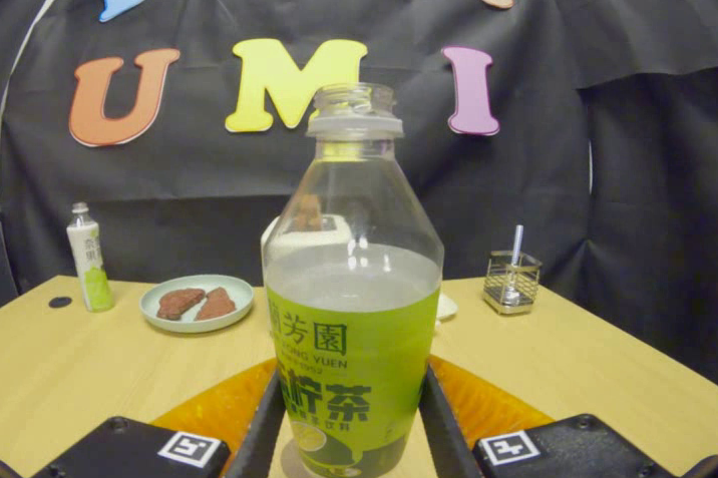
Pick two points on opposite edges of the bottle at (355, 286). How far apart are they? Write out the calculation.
Actual size ≈ 5.5 cm
Edge pixels: (268, 300), (440, 273)
Size in the image = √((440 − 268)² + (300 − 273)²) = 174 px
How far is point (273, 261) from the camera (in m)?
0.098
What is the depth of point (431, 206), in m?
0.750
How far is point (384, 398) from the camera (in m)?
0.093
